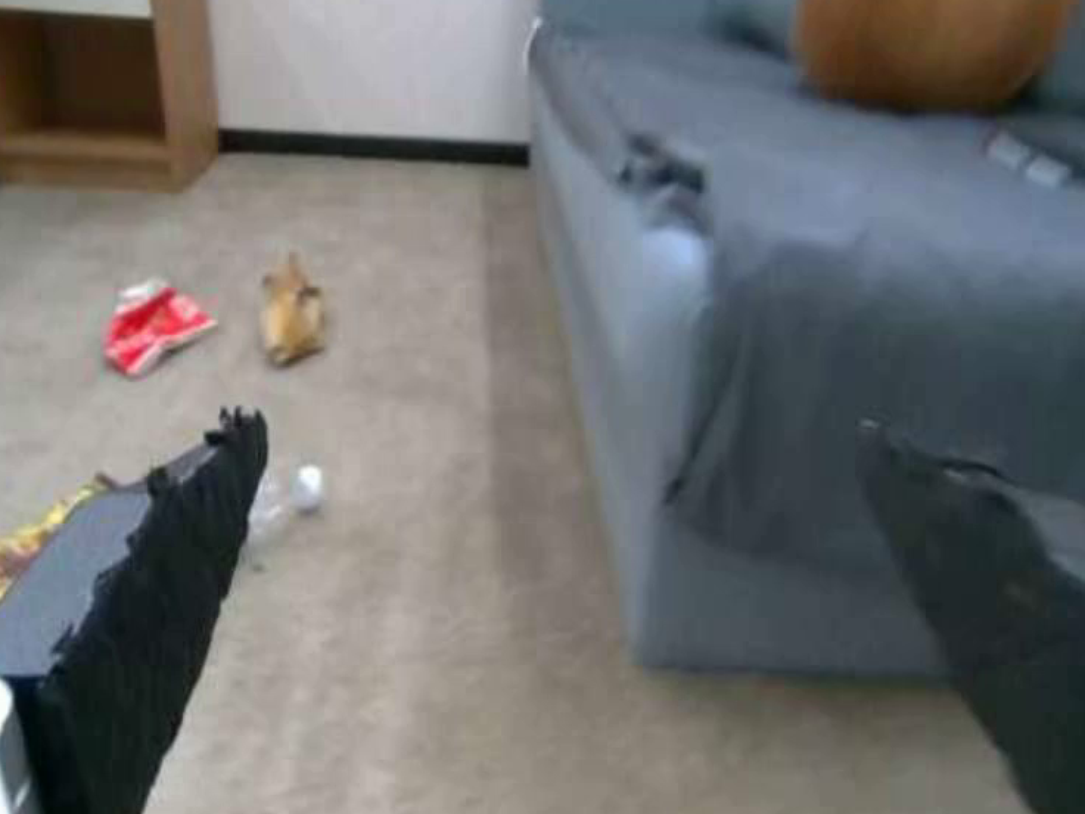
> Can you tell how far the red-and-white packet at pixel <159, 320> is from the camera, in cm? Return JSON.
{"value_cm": 104.9}
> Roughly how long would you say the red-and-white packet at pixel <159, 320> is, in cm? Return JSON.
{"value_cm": 14.4}
